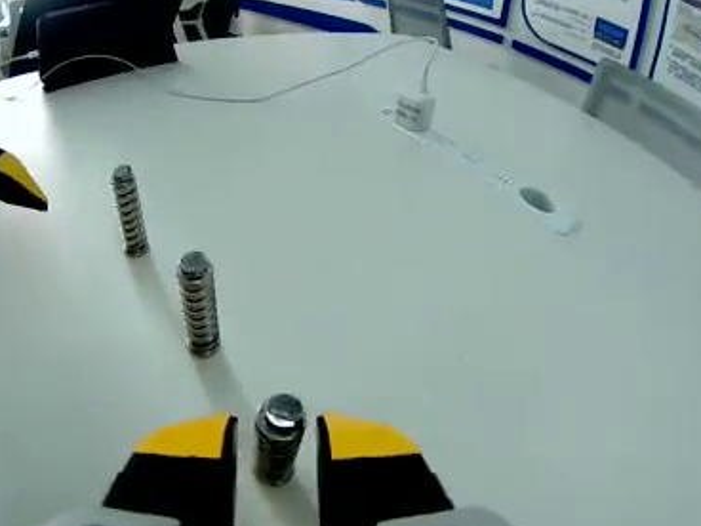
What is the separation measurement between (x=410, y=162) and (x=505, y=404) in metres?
0.251

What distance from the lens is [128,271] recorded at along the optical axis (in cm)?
21.0

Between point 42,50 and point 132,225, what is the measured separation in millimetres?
431

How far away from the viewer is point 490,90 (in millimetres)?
689

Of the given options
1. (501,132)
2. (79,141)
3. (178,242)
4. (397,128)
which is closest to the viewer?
(178,242)

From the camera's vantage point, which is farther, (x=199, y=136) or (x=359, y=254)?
(x=199, y=136)

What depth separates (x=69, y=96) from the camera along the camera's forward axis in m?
0.408

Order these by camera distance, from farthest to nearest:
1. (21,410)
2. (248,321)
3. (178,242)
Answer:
(178,242) > (248,321) > (21,410)

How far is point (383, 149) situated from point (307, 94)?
0.165 metres

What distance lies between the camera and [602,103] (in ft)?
2.420

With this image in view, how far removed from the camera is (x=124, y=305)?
19.2 cm

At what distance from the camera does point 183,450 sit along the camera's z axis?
7.7 centimetres

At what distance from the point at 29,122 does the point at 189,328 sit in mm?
392

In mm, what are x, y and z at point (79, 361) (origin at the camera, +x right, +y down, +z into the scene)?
(-130, 52, 160)

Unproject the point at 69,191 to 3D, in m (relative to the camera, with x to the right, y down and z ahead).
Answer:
(-0.220, -0.054, 0.256)

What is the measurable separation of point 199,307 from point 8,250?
16.8cm

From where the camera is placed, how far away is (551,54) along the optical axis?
167.8 cm

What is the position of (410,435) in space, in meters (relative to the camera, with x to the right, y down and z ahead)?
(0.030, 0.079, 0.171)

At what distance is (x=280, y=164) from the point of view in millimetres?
332

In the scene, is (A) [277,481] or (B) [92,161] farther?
(B) [92,161]

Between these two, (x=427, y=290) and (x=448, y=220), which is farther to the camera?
(x=448, y=220)

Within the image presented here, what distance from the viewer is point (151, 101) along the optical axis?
40.9 cm

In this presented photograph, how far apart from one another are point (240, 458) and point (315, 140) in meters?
0.307
